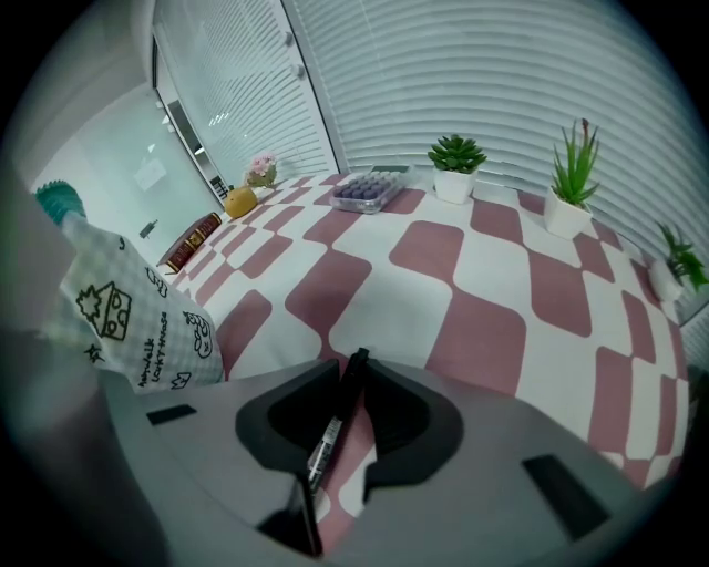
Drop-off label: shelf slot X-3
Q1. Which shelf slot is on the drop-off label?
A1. X-3

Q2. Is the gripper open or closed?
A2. Closed on a thin object

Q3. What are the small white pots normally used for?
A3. Holding plants

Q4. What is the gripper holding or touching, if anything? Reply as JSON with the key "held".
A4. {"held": "thin dark pen-like object"}

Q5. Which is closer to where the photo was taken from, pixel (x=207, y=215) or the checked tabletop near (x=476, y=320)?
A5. The checked tabletop near (x=476, y=320)

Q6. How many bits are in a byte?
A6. Eight bits

